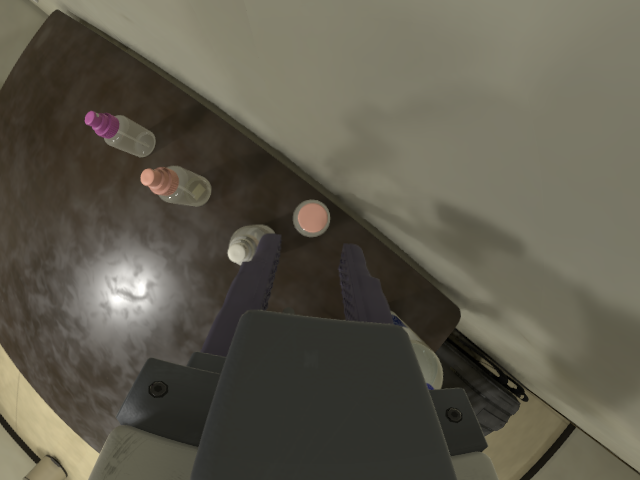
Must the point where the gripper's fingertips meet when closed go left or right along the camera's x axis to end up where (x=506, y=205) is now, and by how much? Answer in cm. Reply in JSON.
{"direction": "right", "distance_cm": 6.8}

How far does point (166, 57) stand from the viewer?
0.218 m

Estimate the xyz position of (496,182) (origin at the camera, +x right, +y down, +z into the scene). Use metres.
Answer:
(0.055, -0.018, 0.076)

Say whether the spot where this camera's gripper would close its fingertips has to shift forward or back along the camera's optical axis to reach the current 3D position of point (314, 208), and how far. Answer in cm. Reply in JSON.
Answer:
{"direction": "forward", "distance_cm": 4.2}

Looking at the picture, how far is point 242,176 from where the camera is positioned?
30.0cm

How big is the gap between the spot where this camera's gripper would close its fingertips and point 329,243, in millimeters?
142

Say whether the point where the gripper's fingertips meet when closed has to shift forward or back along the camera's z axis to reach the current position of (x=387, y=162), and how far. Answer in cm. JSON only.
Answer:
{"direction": "back", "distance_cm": 3.9}

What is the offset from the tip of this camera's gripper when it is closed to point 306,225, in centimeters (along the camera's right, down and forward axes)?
(-0.5, -1.8, 4.2)

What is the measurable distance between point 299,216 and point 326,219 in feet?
0.066

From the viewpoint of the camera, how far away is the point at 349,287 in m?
0.128

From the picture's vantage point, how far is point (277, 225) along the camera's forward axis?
1.002 ft

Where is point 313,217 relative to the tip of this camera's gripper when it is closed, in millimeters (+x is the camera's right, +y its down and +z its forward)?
(1, -23, 42)

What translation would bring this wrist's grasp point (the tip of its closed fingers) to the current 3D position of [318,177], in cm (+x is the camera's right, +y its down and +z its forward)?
(0.4, -7.2, 12.5)

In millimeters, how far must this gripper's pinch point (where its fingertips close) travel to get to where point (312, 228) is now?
45

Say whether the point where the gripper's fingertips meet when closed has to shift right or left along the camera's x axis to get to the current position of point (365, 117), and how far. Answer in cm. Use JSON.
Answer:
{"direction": "right", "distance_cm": 2.3}

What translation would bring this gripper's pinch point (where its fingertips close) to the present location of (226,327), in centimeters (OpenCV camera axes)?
(-2.5, 2.1, -8.3)

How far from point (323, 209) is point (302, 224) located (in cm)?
1.9

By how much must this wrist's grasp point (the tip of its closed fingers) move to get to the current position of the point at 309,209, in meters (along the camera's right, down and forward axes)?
(-0.002, -0.029, 0.042)

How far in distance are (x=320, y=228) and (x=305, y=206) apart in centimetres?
2.0

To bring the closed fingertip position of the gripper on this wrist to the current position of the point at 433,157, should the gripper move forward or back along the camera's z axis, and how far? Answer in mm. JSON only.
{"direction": "back", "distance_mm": 75}
